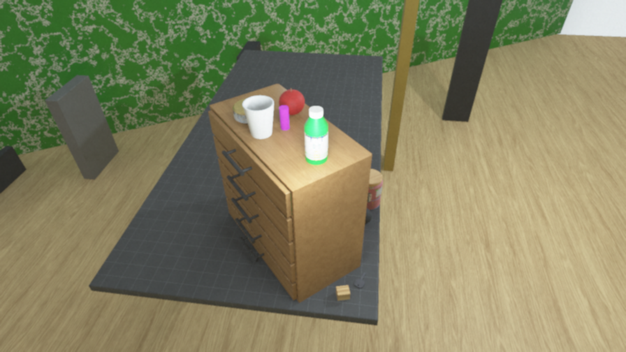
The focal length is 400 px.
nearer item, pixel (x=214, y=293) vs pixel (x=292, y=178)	pixel (x=292, y=178)
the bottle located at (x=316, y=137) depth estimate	88.2 cm
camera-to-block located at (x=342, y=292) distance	113.5 cm
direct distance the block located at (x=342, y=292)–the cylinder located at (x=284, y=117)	51.8 cm
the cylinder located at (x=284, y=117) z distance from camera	102.0 cm
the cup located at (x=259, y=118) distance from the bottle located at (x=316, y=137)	17.0 cm
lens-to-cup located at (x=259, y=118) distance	96.8 cm
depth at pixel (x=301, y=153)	96.8 cm
